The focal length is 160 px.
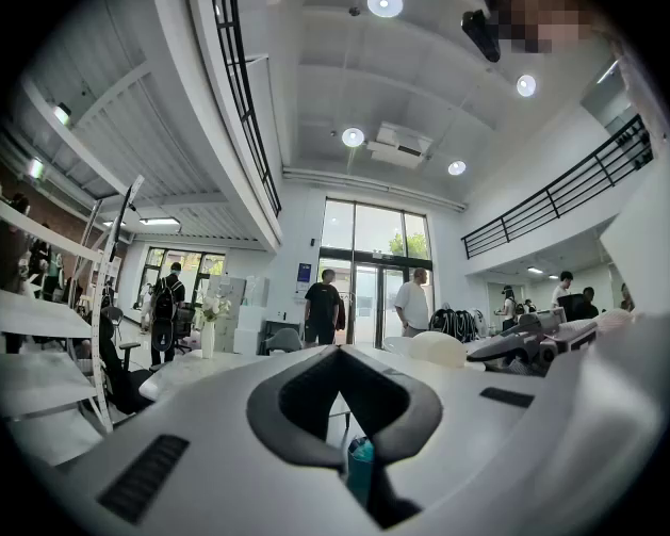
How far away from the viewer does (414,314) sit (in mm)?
1987

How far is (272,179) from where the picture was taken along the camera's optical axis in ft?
10.40

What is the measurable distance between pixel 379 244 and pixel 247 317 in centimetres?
383.1

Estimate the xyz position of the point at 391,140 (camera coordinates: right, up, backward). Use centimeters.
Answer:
(141.7, 322.8, -331.9)

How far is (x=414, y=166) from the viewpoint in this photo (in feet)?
12.79

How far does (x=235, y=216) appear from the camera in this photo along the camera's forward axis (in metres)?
2.73

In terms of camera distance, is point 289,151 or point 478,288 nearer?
point 289,151

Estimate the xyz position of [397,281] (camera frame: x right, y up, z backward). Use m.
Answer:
(1.771, -0.391, -4.368)

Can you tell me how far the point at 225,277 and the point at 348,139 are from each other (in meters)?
4.25

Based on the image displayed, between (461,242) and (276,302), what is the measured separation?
20.067 feet

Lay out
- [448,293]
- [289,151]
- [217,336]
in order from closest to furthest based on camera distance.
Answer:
[217,336], [289,151], [448,293]

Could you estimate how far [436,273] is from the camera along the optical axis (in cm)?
437.8

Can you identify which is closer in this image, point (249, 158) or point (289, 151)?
point (249, 158)

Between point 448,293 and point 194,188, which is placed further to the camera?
point 448,293

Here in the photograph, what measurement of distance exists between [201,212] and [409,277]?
5.30 metres

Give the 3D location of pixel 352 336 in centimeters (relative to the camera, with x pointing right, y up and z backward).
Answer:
(42.3, -170.2, -382.7)

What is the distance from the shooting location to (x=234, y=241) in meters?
3.71

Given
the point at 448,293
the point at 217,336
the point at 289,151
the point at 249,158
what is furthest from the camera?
the point at 448,293

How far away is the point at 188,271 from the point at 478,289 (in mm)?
9040

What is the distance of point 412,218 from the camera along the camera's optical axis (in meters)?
5.02

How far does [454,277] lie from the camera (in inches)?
171.60

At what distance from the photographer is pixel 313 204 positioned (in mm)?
4358

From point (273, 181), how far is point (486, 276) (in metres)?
7.22
